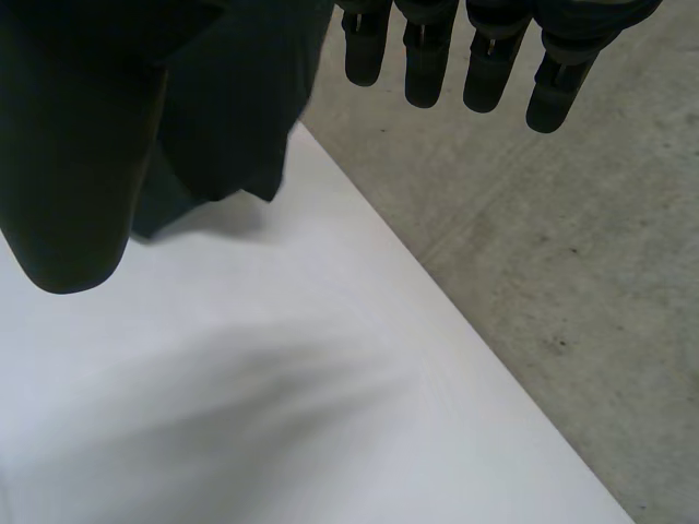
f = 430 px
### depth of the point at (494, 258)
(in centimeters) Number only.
59.7

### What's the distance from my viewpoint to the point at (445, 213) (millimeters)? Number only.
644

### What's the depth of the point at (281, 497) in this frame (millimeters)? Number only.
290

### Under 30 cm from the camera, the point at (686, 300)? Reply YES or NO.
NO

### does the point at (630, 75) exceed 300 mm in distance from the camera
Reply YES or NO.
YES

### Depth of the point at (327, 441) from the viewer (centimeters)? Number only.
34.2

